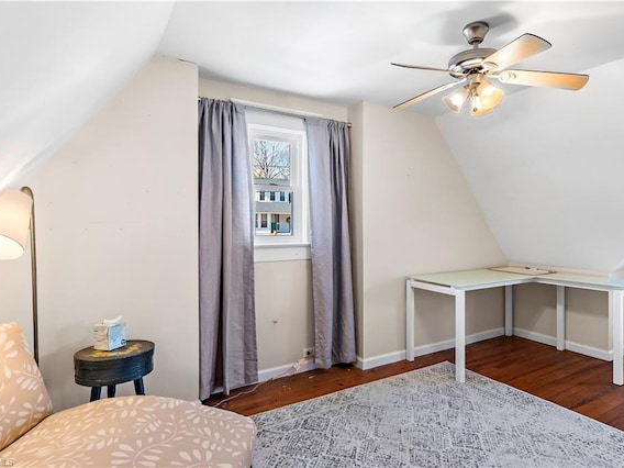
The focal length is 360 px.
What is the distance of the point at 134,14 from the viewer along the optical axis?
124 cm

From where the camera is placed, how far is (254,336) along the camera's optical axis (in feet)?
9.17

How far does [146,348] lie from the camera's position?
1.96m

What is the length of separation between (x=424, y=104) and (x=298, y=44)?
1544 mm

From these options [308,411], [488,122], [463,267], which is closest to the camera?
[308,411]

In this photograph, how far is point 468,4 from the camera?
173cm

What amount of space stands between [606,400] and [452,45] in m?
2.69

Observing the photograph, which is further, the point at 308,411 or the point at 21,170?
the point at 308,411

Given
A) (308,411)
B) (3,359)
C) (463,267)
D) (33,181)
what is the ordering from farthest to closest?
1. (463,267)
2. (308,411)
3. (33,181)
4. (3,359)

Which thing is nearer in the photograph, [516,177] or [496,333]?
[516,177]

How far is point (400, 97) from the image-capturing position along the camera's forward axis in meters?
3.02

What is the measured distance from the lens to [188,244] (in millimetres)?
2408

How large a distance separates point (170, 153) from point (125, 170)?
292mm

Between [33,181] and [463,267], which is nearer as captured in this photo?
[33,181]

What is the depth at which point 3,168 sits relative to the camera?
4.39 feet

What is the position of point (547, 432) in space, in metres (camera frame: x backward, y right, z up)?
(-2.17, 1.44, -1.21)

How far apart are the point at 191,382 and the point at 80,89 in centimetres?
186

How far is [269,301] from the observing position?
3000 millimetres

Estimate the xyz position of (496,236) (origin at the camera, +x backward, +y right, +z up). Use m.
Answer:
(-4.06, 2.10, -0.03)

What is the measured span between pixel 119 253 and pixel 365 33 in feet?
6.32

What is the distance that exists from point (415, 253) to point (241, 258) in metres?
1.71

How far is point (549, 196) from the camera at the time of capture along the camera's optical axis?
3230 millimetres

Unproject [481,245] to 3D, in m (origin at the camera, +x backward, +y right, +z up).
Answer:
(-3.96, 1.89, -0.13)
